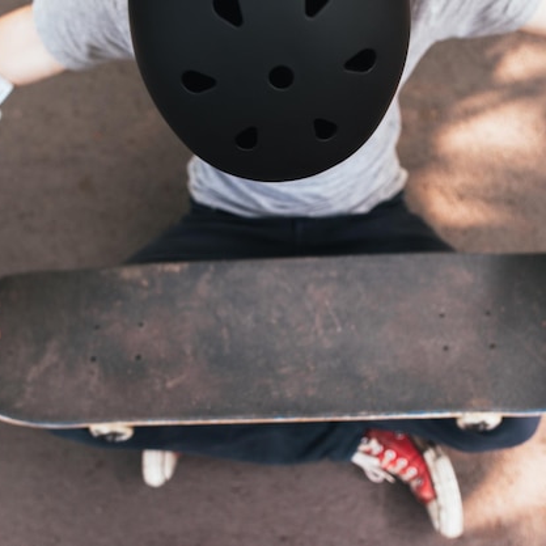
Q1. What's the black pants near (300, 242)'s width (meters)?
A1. 0.43

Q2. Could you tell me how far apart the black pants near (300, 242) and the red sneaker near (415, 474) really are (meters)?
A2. 0.36

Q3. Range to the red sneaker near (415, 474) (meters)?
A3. 1.35

